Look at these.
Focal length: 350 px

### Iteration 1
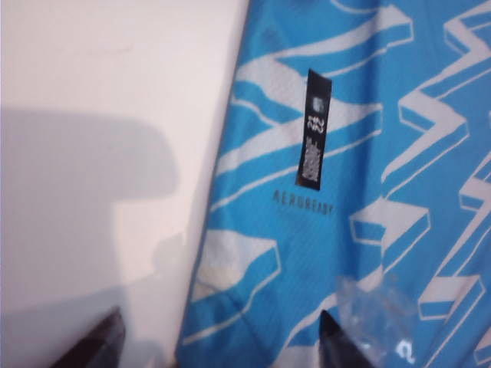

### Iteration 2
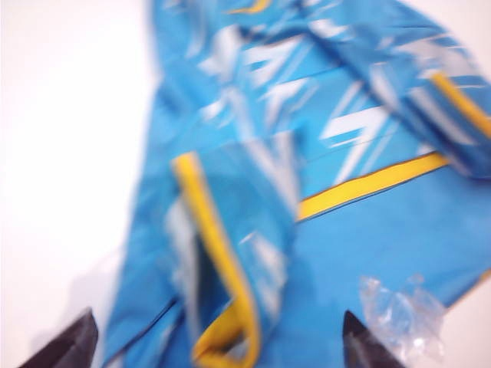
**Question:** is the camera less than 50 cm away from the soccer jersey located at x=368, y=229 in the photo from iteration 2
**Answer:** Yes.


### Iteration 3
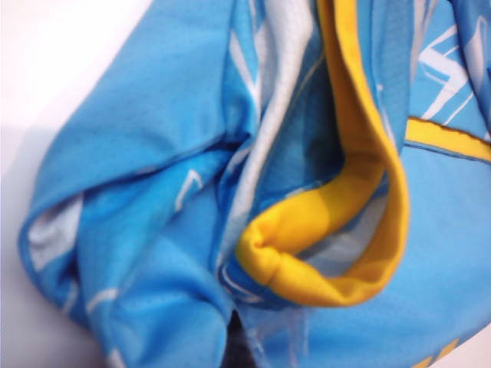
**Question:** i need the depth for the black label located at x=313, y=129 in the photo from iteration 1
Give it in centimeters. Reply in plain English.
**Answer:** About 14.9 cm from the camera.

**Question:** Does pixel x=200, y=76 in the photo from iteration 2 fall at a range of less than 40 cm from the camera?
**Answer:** Yes.

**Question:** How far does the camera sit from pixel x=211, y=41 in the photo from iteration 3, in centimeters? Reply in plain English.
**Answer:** Somewhere near 10.6 cm.

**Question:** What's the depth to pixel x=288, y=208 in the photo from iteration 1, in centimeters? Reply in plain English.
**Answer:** Somewhere near 14.1 cm.

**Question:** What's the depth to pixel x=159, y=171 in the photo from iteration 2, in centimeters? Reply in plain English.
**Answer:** 24.8 cm or so.

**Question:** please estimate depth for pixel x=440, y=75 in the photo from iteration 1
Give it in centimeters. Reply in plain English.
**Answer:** Pixel x=440, y=75 in the photo from iteration 1 sits about 20.3 cm away.

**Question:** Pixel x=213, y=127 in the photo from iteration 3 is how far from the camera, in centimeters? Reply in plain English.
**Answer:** About 10.4 cm.

